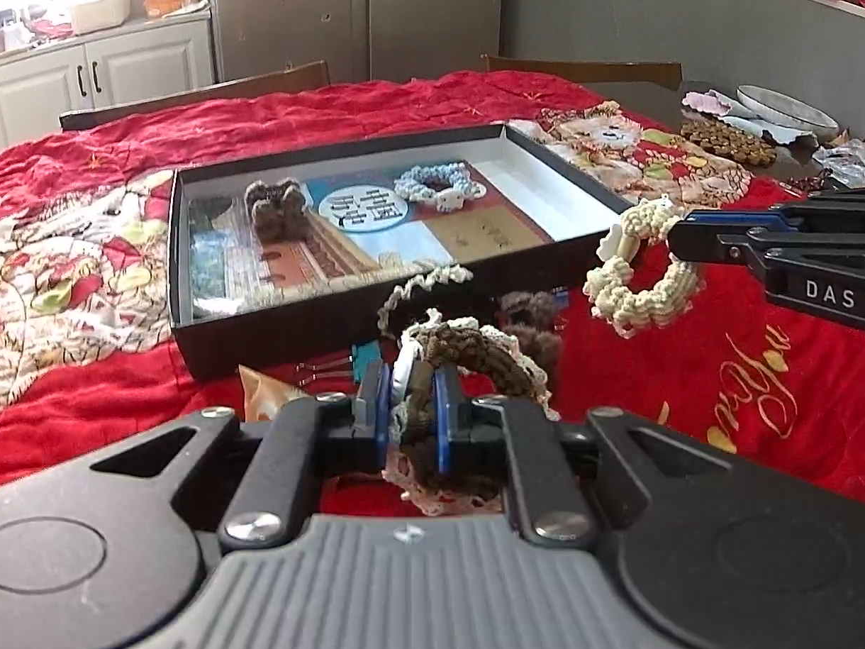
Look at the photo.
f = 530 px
If the goal is to get the fuzzy brown scrunchie nearer the photo's vertical midline, should I tap its left or right side?
Answer:
left
To centre the fuzzy brown scrunchie, which direction would be productive to pan, left or right?
Answer:
left
